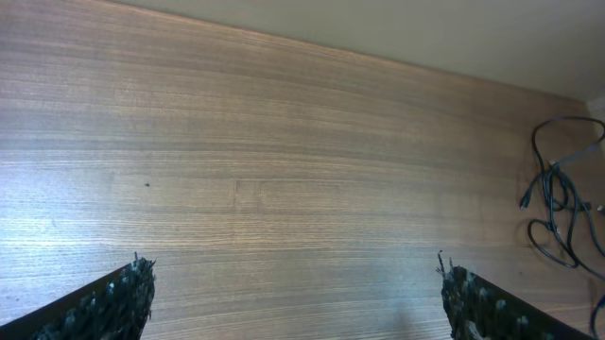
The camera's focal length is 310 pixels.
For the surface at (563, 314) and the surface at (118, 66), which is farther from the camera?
the surface at (563, 314)
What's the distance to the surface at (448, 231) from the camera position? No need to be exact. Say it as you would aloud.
fifty-six centimetres
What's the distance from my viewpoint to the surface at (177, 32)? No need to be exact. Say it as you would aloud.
fifty centimetres
